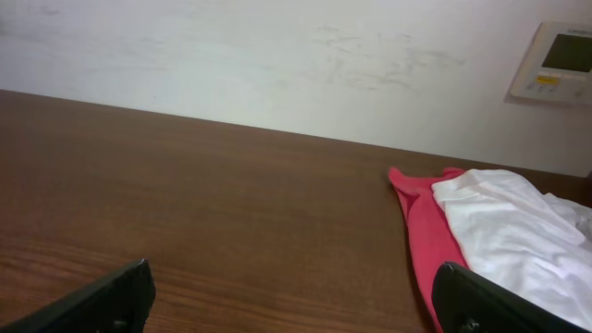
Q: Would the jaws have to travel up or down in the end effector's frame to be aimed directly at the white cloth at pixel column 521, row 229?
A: down
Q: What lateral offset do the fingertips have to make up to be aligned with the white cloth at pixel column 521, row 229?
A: right 0.29 meters
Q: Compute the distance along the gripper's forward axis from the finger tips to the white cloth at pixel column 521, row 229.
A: 0.24 meters
